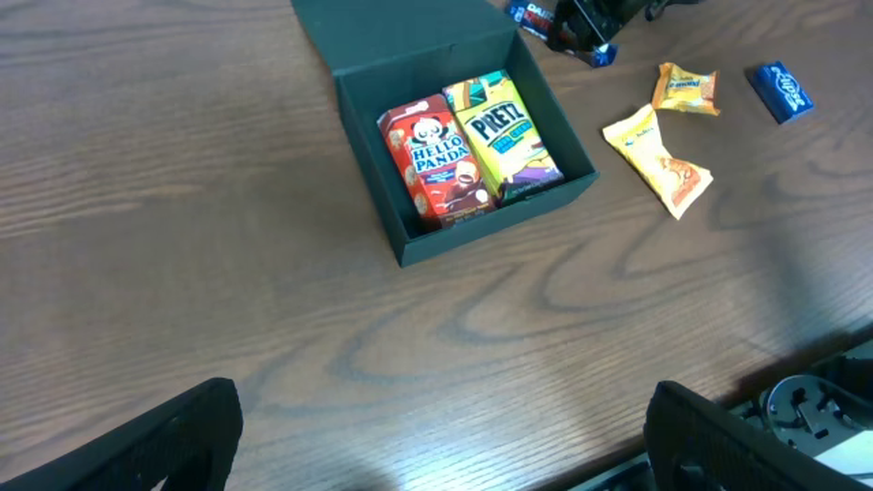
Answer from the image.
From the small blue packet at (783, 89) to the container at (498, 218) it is 43.5 cm.
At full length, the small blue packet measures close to 8.2 cm.
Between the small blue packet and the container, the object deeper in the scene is the small blue packet.
